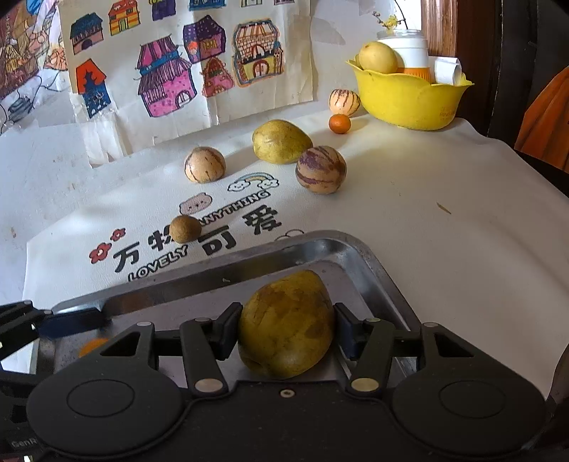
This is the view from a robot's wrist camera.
In the real world, how wide is the yellow fruit at <287, 320>? Reply in plain English.
Something like 4.8 centimeters.
